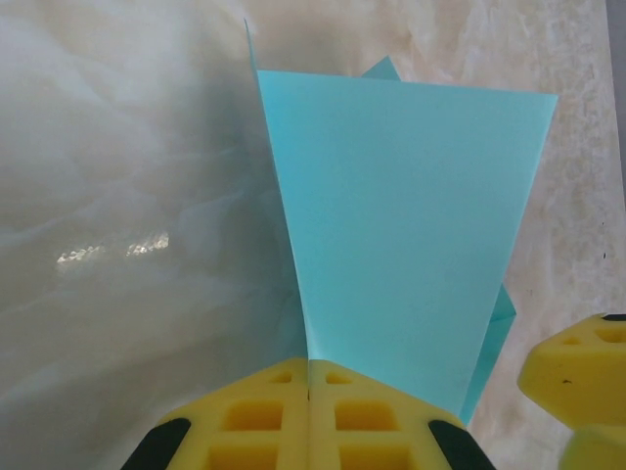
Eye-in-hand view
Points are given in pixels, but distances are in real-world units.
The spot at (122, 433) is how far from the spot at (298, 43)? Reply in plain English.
Looks like 124 mm.

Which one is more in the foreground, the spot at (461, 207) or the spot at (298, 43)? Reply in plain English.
the spot at (461, 207)

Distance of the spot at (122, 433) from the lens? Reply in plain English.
Roughly 90 mm.

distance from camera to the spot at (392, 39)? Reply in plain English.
Its depth is about 161 mm.

